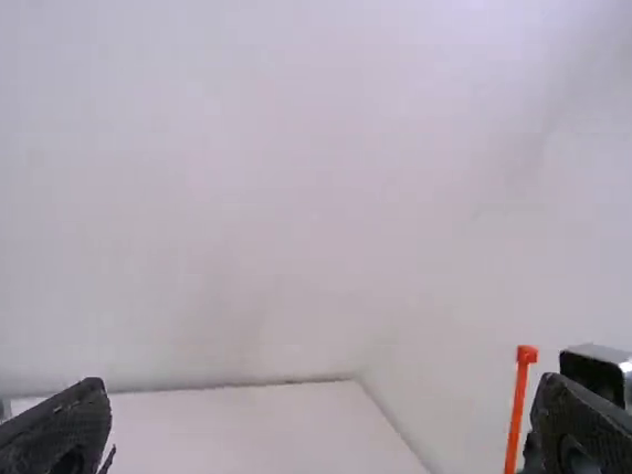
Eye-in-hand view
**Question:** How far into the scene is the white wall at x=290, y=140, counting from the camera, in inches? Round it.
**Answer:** 20 in

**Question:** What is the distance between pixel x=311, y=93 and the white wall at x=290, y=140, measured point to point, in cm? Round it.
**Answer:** 6 cm

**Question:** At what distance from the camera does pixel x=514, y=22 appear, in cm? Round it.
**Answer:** 64 cm

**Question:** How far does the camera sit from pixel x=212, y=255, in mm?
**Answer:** 551 mm

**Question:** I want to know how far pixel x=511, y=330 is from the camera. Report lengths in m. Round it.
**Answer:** 0.90 m

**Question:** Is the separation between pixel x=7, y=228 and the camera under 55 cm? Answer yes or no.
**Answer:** yes

